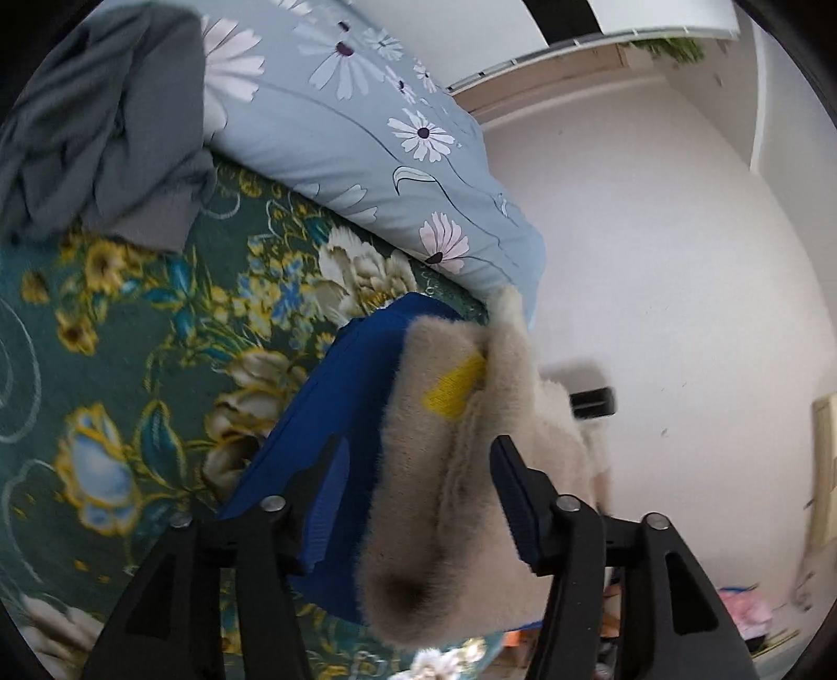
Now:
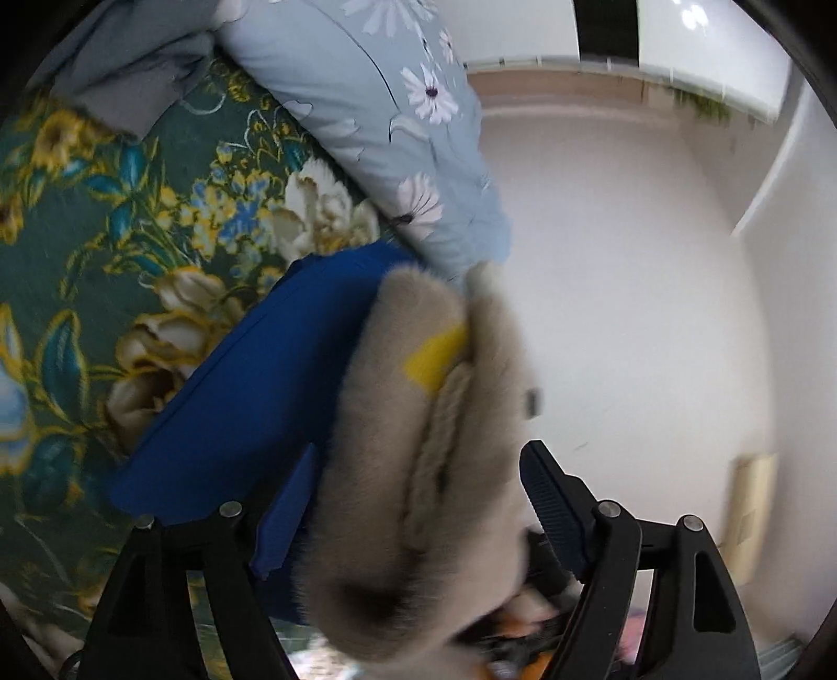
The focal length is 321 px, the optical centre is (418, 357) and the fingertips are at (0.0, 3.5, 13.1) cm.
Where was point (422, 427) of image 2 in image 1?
[447, 449]
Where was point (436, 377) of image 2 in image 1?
[456, 406]
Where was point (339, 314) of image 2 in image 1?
[386, 365]
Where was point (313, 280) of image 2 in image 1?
[356, 340]
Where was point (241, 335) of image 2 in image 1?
[305, 396]
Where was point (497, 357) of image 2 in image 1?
[497, 382]
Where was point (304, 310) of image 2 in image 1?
[357, 369]
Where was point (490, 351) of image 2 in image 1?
[493, 377]
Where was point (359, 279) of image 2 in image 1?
[390, 334]
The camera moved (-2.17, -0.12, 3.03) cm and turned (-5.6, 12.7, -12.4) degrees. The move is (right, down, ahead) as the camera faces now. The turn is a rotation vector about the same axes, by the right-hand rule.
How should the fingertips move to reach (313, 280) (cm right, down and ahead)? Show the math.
In image 1: (356, 340)
Lens distortion: too large to triangulate
Estimated depth ≈ 14.2 cm
Right of the camera ≈ -4.9 cm
Down from the camera ≈ -3.6 cm
From the fingertips = (right, down, depth) - fingertips = (-4.9, -3.6, 14.2) - (0.0, 3.5, 13.1) = (-4.9, -7.1, 1.1) cm
Would the fingertips close on that exact spot? no
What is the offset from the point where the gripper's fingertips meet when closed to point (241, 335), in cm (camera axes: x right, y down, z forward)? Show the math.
In image 1: (305, 396)
Lens distortion: too large to triangulate
Estimated depth ≈ 11.6 cm
Right of the camera ≈ -7.2 cm
Down from the camera ≈ -0.9 cm
From the fingertips = (right, down, depth) - fingertips = (-7.2, -0.9, 11.6) - (0.0, 3.5, 13.1) = (-7.2, -4.4, -1.5) cm
Would the fingertips close on that exact spot? no
